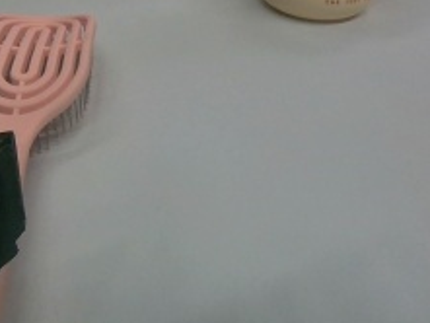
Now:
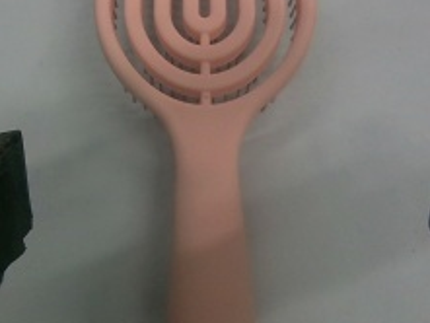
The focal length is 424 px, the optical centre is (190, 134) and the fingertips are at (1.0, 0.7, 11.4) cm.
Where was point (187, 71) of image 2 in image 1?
[7, 98]
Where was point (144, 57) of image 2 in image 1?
out of view
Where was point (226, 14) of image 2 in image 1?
[37, 72]
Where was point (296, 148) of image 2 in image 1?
[87, 159]
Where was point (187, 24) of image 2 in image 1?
[12, 76]
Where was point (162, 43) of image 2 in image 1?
out of view
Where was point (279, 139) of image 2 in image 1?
[76, 153]
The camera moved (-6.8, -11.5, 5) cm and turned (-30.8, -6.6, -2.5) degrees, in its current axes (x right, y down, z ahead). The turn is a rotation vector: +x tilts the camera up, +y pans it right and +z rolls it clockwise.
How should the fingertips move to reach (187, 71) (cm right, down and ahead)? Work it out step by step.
Same point in image 1: (7, 98)
Lens distortion: small
Without the rotation = (7, 98) rotated by (30.8, 6.6, 2.5) degrees = (37, -171)
Shift in y = -171 − 71 = -242 px
Pixels from centre = -171 − 134 = -305 px
Depth = (focal length × move down − pixels from centre × move ahead) ÷ shift = (424 × (-11.5) − (-305) × 5) ÷ (-242) = (-4876 − (-1525)) ÷ (-242) = -3351 ÷ (-242) = 13.8 cm
Right of the camera = (x − centre x) × depth ÷ focal length = (187 − 190) × 13.8 ÷ 424 = -0.1 cm
Down from the camera = (y − centre y) × depth ÷ focal length = (71 − 134) × 13.8 ÷ 424 = -2.1 cm
Offset = (right, down, depth) − fingertips = (-0.1, -2.1, 13.8) − (1.0, 0.7, 11.4) = (-1.1, -2.8, 2.4) cm
Is that point where the fingertips would close? no
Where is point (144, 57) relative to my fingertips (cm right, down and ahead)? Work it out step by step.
Same point in image 1: out of view, so can't triangulate
Depth ≈ 13.8 cm
Right of the camera = (x − centre x) × depth ÷ focal length = (144 − 190) × 13.8 ÷ 424 = -1.5 cm
Down from the camera = (y − centre y) × depth ÷ focal length = (57 − 134) × 13.8 ÷ 424 = -2.5 cm
Offset = (right, down, depth) − fingertips = (-1.5, -2.5, 13.8) − (1.0, 0.7, 11.4) = (-2.5, -3.2, 2.4) cm
Is that point where the fingertips would close? no
